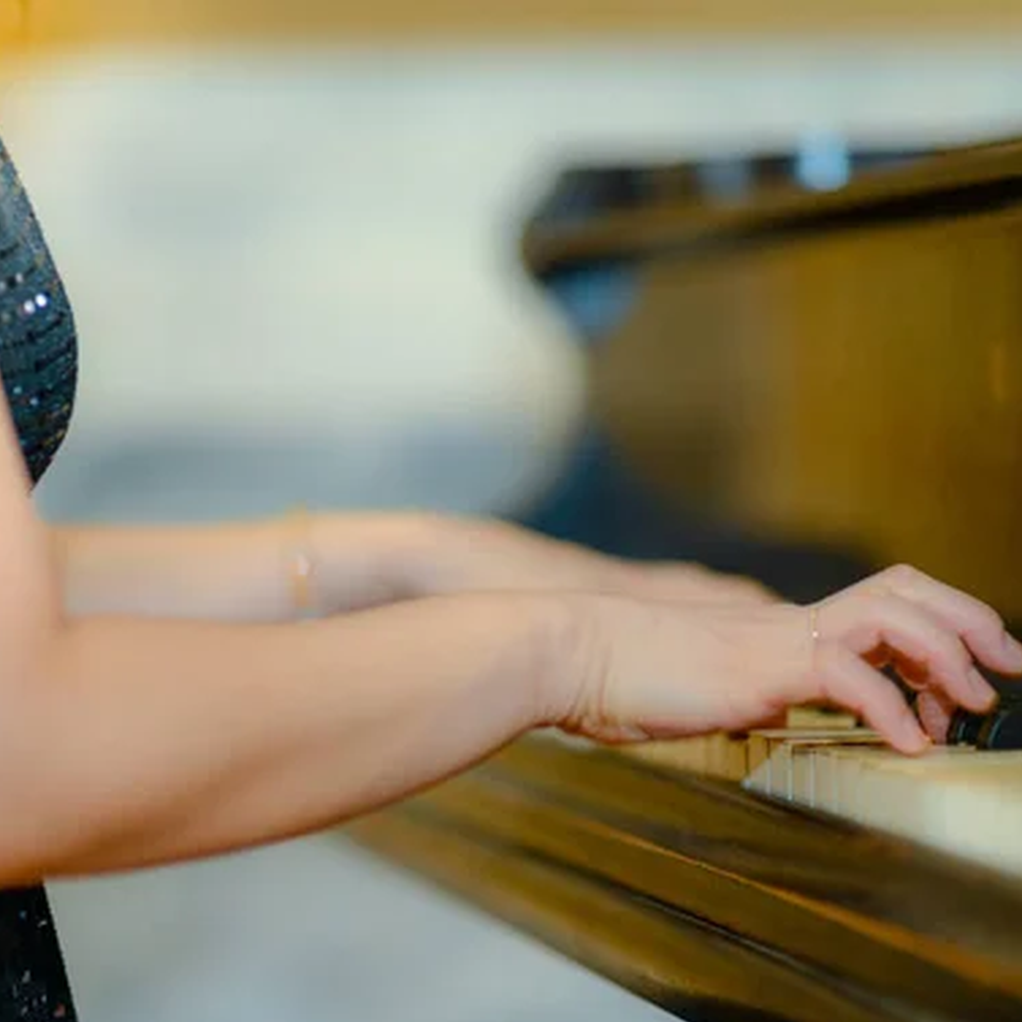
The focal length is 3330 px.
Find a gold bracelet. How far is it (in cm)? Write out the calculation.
Location: (302, 565)
Edge pixels: (299, 505), (304, 619)
Span in pixels = √((304 − 299)² + (619 − 505)²) = 114 px
Physical span ≈ 5.5 cm
Depth = focal length × physical span ÷ span in pixels = 3330 × 5.5 ÷ 114 = 160.7 cm
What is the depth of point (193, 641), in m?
1.225
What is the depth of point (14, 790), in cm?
118.6
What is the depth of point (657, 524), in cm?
204.3
